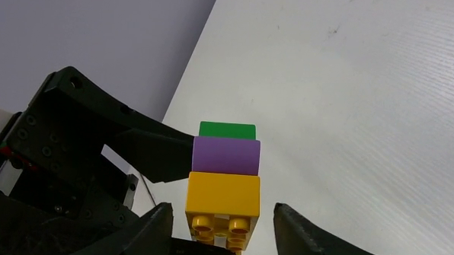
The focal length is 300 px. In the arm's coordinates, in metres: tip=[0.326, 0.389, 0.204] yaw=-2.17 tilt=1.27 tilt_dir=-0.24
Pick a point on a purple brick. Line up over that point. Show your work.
Purple brick: pixel (217, 154)
Spot straight below the gripper: (385, 224)
Offset right in the image ≈ 0.008 m, ignoring height (the point only appears left of the landing spot because of the viewpoint)
Offset up in the image ≈ 0.024 m
Image right, in the arm's axes = (cos(yaw), sin(yaw)) = (cos(-2.17), sin(-2.17)) = (-0.564, -0.826)
Image up, in the arm's axes = (-sin(yaw), cos(yaw)) = (0.826, -0.564)
Move = offset right × image right + offset up × image up = 0.008 × (-0.564, -0.826) + 0.024 × (0.826, -0.564) = (0.015, -0.020) m
Goal = tip + move = (0.326, 0.389) + (0.015, -0.020) = (0.341, 0.369) m
Length of the move = √(0.015² + (-0.020)²) = 0.025 m
Lined up before moving (within 0.02 m)? 0.025 ≥ 0.02, so no
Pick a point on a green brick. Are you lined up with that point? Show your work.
Green brick: pixel (208, 129)
Spot straight below the gripper: (385, 224)
Offset right in the image ≈ -0.008 m
Offset up in the image ≈ 0.044 m
Image right, in the arm's axes = (cos(yaw), sin(yaw)) = (cos(-2.17), sin(-2.17)) = (-0.564, -0.826)
Image up, in the arm's axes = (-sin(yaw), cos(yaw)) = (0.826, -0.564)
Move = offset right × image right + offset up × image up = -0.008 × (-0.564, -0.826) + 0.044 × (0.826, -0.564) = (0.041, -0.018) m
Goal = tip + move = (0.326, 0.389) + (0.041, -0.018) = (0.367, 0.371) m
Length of the move = √(0.041² + (-0.018)²) = 0.045 m
Lined up (within 0.02 m)? 0.045 ≥ 0.02, so no
